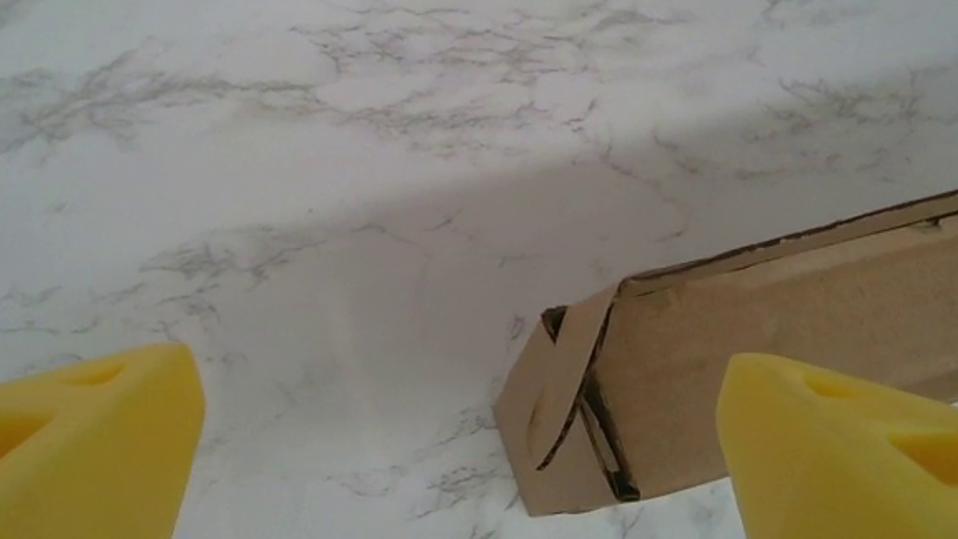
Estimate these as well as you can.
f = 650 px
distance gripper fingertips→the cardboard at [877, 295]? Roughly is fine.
Looks like 6 inches.
